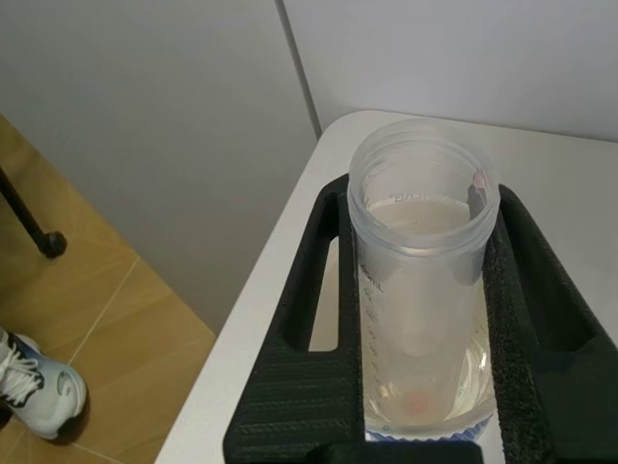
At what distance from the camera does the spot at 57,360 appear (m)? Maybe 1.175m.
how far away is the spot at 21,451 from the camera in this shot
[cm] It's about 110.1cm away.
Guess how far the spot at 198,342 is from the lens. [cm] That's 111.5cm.
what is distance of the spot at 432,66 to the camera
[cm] Depth: 30.8cm.
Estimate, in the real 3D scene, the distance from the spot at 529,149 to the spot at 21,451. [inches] Best guess: 45.7in.
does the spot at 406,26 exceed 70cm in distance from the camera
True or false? false
